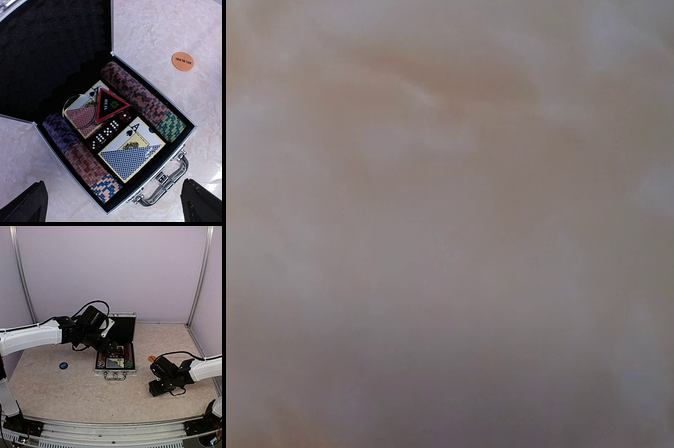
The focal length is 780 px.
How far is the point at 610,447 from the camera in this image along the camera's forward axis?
98 millimetres

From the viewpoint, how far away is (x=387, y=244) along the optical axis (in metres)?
0.09

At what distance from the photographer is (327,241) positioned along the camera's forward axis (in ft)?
0.30

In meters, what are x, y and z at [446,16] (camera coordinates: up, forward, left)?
(0.025, 0.093, 0.000)

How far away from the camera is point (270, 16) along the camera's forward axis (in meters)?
0.09

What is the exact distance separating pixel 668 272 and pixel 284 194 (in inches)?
1.92

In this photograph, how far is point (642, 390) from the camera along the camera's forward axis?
9.8cm

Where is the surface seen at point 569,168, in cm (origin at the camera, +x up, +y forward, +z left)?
(0.7, 9.5, -1.5)

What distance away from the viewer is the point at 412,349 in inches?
3.73

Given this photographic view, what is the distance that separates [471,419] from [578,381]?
14 mm

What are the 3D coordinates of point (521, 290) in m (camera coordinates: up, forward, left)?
(-0.008, 0.096, -0.009)

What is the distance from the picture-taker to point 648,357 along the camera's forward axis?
0.10 meters

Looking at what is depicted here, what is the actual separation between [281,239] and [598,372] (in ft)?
0.14

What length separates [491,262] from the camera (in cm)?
9.5

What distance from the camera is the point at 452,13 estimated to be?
0.09m

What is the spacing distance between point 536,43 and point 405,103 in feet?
0.06

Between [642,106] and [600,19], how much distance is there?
0.039ft
